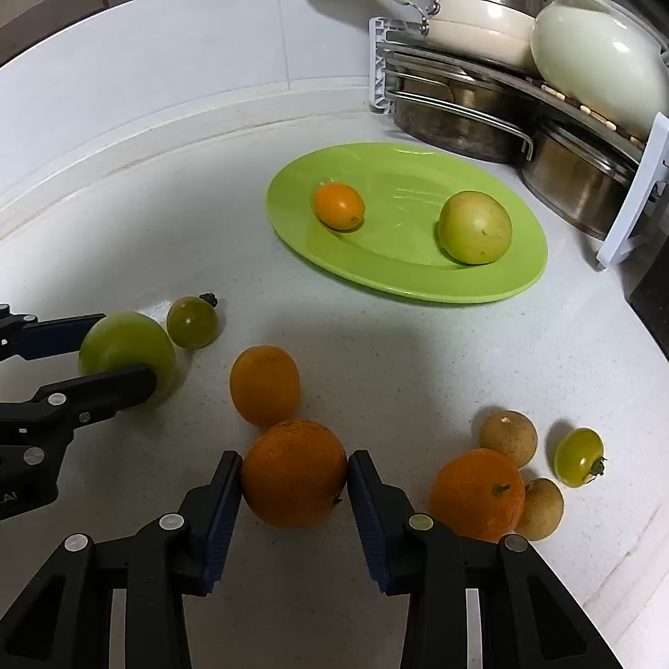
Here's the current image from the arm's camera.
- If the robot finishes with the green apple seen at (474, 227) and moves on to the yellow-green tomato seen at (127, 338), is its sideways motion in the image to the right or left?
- left
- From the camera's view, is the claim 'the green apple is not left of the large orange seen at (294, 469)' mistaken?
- no
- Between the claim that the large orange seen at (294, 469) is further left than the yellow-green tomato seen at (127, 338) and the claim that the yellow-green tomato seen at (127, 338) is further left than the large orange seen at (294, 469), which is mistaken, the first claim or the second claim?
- the first claim
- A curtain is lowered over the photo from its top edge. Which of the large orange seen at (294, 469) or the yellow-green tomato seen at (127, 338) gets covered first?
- the yellow-green tomato
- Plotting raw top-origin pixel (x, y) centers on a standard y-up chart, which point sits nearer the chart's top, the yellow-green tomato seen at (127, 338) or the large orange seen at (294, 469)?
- the large orange
